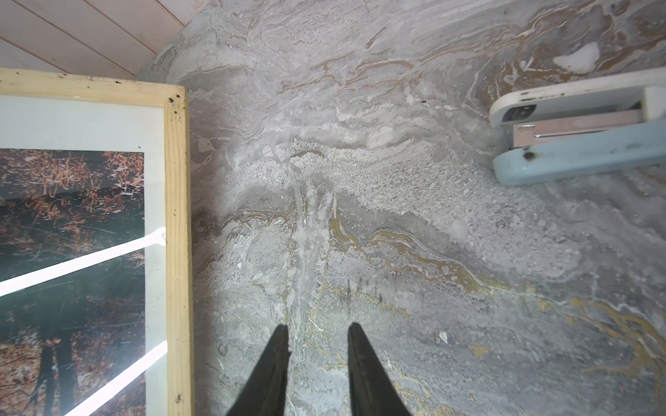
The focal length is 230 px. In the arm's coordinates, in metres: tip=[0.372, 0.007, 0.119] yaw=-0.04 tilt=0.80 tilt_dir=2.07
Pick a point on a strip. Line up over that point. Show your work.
Strip: at (56, 270)
Where the gripper would land: (377, 295)
Error right in the image ≈ -0.249 m
Error up in the image ≈ 0.017 m
Image right, in the arm's axes = (cos(yaw), sin(yaw)) = (cos(-0.04), sin(-0.04)) = (0.999, -0.040)
Image up, in the arm's axes = (-sin(yaw), cos(yaw)) = (0.040, 0.999)
Move = error right × image right + error up × image up = -0.249 × (0.999, -0.040) + 0.017 × (0.040, 0.999) = (-0.248, 0.027) m
New position = tip + move = (0.372, 0.007) + (-0.248, 0.027) = (0.124, 0.034) m
Length of the move = √((-0.248)² + 0.027²) = 0.249 m
Lined up before moving (within 0.02 m)? 0.249 ≥ 0.02, so no
